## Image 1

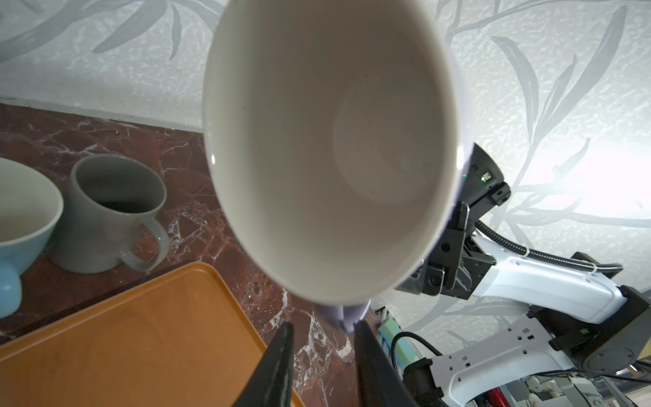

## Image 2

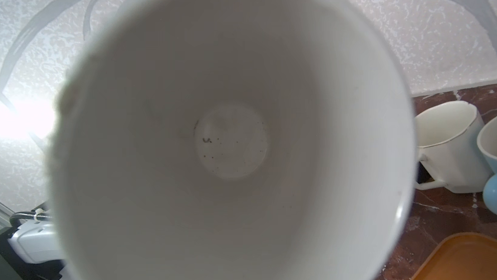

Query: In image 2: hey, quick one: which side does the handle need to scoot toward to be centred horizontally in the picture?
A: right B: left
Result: B
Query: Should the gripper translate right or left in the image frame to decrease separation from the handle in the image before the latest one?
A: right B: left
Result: B
